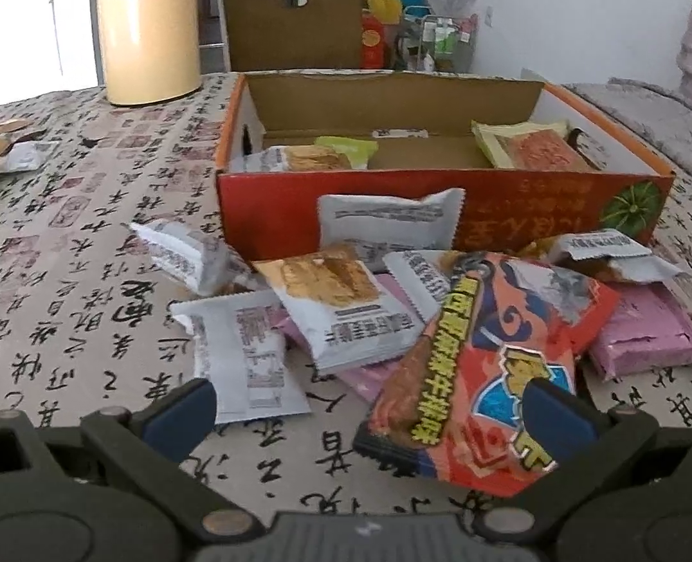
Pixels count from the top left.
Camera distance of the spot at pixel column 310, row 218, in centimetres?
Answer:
Approx. 27.7 cm.
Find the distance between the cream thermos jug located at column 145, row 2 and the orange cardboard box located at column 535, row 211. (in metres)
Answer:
Approx. 0.524 m.
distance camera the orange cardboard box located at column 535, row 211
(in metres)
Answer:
Approx. 0.297 m.
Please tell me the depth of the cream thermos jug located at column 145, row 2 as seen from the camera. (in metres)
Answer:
Approx. 0.493 m.
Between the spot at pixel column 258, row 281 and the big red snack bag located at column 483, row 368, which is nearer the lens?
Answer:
The big red snack bag located at column 483, row 368.
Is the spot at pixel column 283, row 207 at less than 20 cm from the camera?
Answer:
No.
